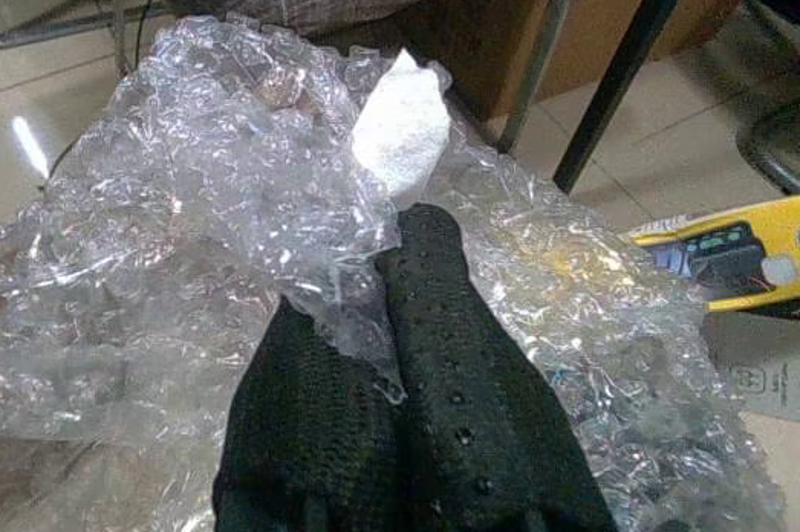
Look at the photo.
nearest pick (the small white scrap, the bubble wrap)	The small white scrap.
